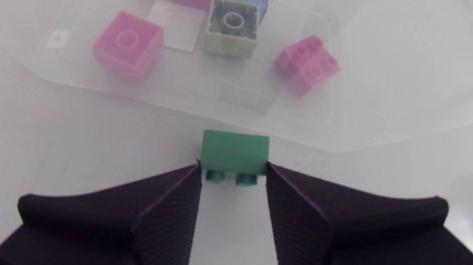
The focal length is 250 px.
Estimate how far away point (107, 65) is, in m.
0.139
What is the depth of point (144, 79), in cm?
14.9
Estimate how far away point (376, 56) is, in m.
0.207
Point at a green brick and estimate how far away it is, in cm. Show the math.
Location: (234, 153)
Edge pixels: (200, 154), (267, 162)
Span in the image = √((267 - 200)² + (162 - 154)²) = 67 px
Real span ≈ 3.1 cm
Depth = focal length × real span / span in the image = 250 × 3.1 / 67 = 11.6 cm
